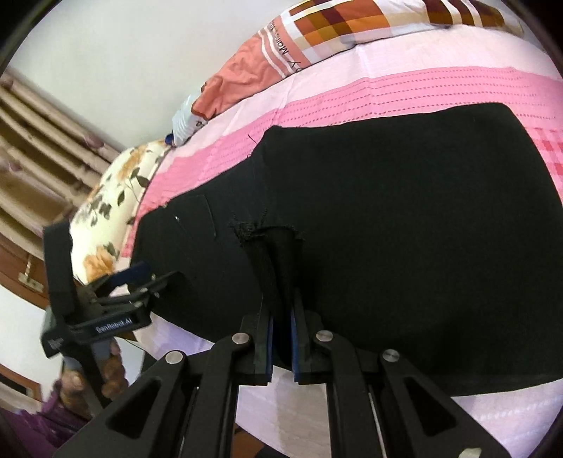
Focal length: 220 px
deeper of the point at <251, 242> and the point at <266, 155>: point at <266, 155>
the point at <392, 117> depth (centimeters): 15.6
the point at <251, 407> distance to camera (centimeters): 13.3
